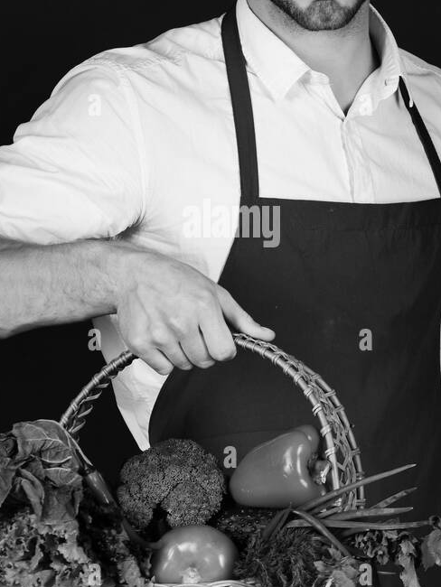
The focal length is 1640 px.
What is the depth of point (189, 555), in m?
1.82
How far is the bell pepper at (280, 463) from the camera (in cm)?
196.2
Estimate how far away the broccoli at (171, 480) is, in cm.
191.4
